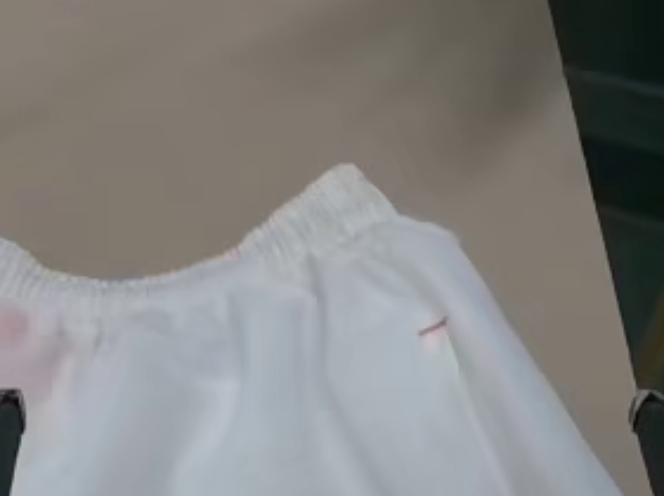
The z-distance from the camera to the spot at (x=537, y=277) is 30.6 cm.
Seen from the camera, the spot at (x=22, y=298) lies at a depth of 27.0 cm.
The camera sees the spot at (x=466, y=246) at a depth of 31.6 cm.
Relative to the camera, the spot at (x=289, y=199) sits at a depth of 32.9 cm.
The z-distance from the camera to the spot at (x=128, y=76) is 38.3 cm.
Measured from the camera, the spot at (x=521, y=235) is 32.1 cm away.
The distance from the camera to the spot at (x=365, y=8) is 43.2 cm.
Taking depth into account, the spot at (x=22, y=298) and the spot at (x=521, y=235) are 16.4 cm apart.
